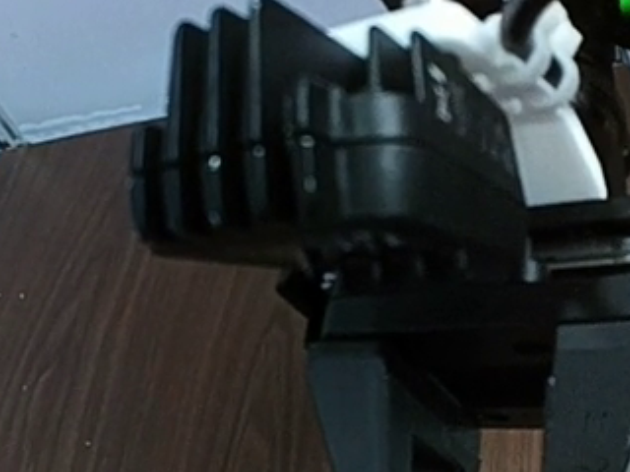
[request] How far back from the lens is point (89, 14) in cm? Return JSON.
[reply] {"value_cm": 64.8}
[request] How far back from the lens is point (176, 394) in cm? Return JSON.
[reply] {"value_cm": 44.1}
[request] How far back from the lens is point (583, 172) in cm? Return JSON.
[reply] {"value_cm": 11.8}
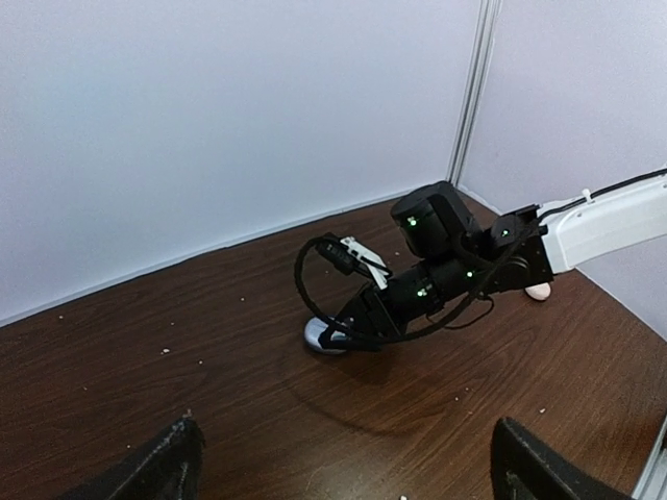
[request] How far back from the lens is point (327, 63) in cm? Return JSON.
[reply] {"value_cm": 54.0}
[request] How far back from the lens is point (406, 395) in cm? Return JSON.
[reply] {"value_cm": 40.2}
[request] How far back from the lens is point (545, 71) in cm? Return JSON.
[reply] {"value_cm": 60.0}
